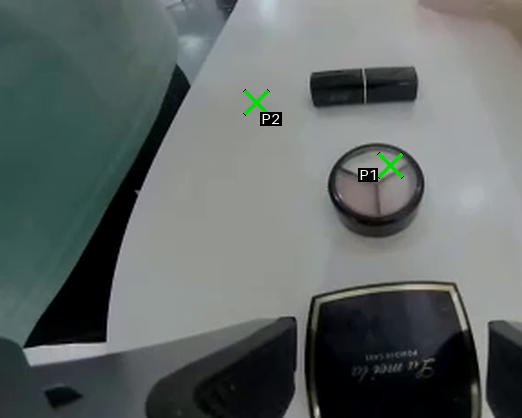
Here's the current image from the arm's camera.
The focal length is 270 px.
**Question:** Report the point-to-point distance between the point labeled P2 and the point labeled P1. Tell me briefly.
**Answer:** 12.2 cm

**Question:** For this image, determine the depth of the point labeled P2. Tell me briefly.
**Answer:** 21.3 cm from the camera.

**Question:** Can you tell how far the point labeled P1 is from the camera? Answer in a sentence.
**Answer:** Its depth is about 13.7 cm.

